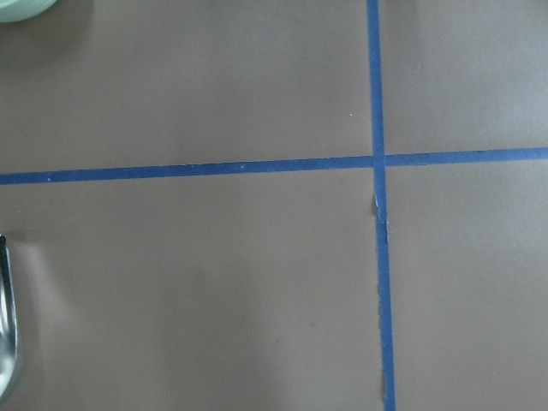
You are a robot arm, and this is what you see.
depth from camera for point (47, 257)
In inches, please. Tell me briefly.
In this image, the depth of point (47, 257) is roughly 13.6 in.
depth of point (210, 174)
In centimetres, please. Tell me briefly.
Measured from the camera, point (210, 174) is 34.5 cm away.
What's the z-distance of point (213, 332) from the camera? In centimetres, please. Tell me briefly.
Relative to the camera, point (213, 332) sits at a depth of 34.2 cm.
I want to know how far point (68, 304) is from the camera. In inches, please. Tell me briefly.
Point (68, 304) has a depth from the camera of 13.6 in.
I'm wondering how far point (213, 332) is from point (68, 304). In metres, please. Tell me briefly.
The distance of point (68, 304) from point (213, 332) is about 0.130 m.
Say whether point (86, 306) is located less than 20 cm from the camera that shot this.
No.
